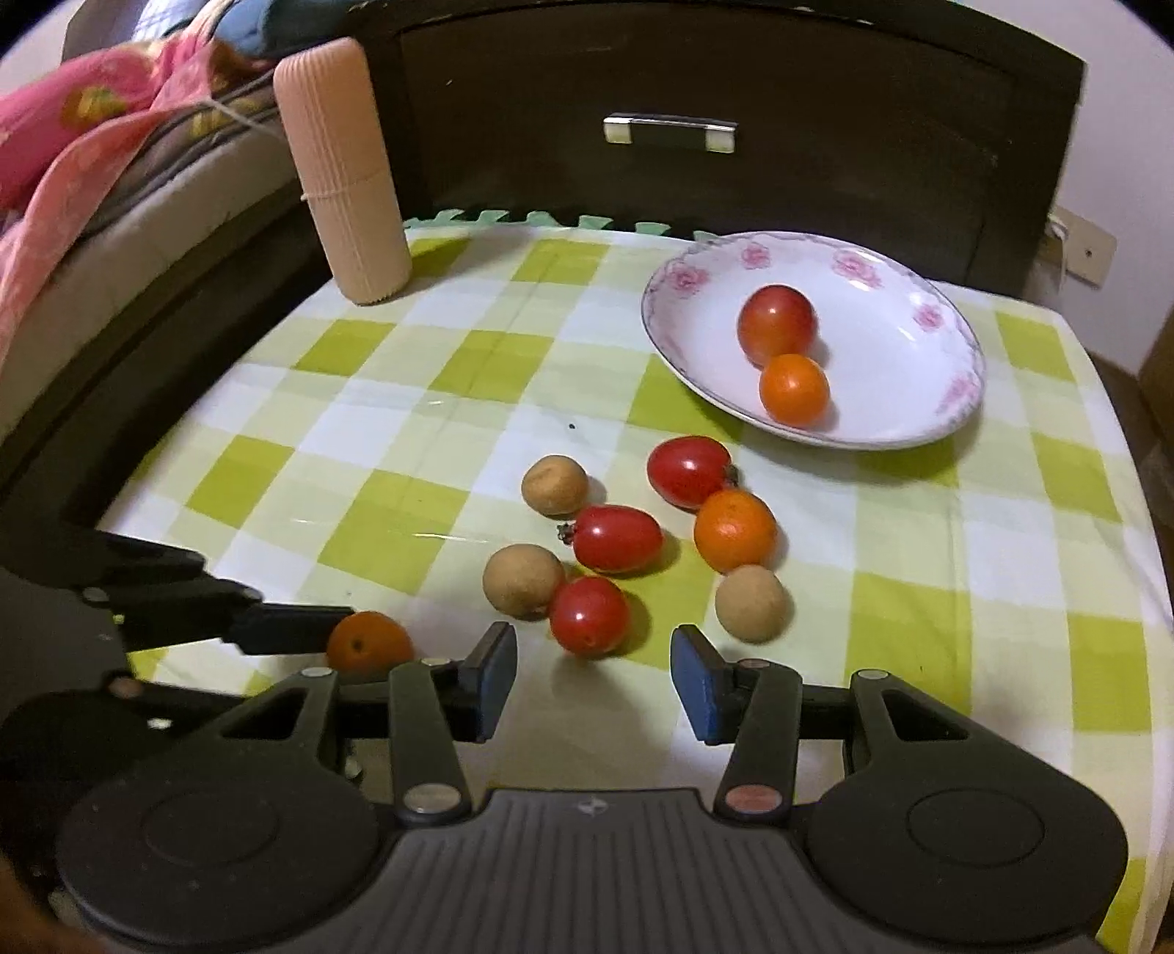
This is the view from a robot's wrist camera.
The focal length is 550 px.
Which side of the frame, right or left, would you cut away to lose the large red tomato at pixel [588, 610] while keeping the tan cylinder at pixel [323, 94]?
right

From the camera's view, a person staring at the tan cylinder at pixel [323, 94] hears 'look at the large red tomato at pixel [588, 610]'. Which way do they turn, right or left?
right

Moving sideways, through which edge could the green-and-white checked cloth at pixel [356, 461] leave the frame only after the longer trip: right or left?
right

